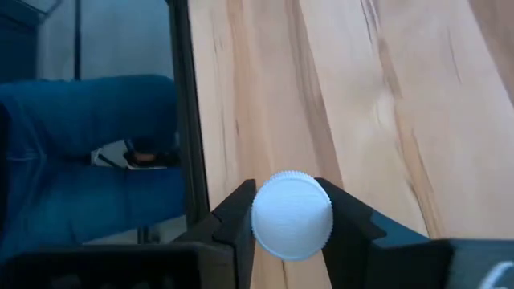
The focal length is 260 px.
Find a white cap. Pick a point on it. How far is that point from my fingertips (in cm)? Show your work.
Where the fingertips would meet: at (287, 188), depth ≈ 10.9 cm
White cap: at (291, 207), depth ≈ 8.0 cm
Forward = object depth - fingertip depth = 8.0 - 10.9 = -2.9 cm
Right of the fingertips ≈ -0.1 cm
Down from the fingertips ≈ 0.1 cm
Distance = √(forward² + right² + down²) = √((-2.9)² + (-0.1)² + 0.1²) = 2.9 cm
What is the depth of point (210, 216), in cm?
7.2
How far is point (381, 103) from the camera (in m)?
0.155
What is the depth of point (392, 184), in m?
0.146
